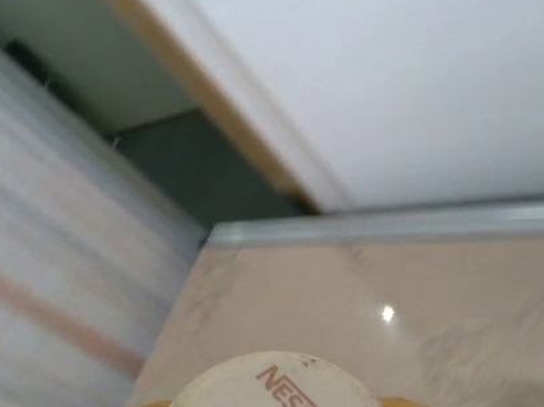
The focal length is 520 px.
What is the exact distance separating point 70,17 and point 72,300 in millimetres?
2705

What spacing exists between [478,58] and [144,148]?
3236 mm

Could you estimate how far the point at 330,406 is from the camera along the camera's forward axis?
69mm

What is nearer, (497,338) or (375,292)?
(497,338)

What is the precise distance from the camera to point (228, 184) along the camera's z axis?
261.4cm

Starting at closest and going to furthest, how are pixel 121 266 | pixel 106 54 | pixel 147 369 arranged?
pixel 147 369 < pixel 121 266 < pixel 106 54

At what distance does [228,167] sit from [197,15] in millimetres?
2090

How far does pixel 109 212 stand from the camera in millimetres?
861

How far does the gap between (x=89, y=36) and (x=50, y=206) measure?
2.65m

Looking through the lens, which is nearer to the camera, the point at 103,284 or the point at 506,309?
the point at 506,309

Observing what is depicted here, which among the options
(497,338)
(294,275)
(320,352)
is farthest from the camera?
(294,275)

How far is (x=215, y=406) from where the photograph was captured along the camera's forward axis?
0.229ft

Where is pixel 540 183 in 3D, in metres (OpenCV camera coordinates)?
(0.330, -0.025, 0.638)

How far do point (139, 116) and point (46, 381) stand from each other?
9.953 ft

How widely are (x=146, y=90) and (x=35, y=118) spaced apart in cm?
272.0

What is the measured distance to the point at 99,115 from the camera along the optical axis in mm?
3714

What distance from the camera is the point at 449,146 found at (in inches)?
25.53

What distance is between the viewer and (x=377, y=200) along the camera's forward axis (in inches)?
31.63

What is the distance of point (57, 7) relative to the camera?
3027 millimetres

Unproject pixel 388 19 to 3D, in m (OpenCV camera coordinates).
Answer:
(0.118, -0.186, 0.535)

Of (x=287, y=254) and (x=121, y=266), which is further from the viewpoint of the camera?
(x=121, y=266)

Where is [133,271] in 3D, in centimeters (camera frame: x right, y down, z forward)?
(-23.7, 11.7, 88.5)

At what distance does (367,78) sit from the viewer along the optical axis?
0.61 m
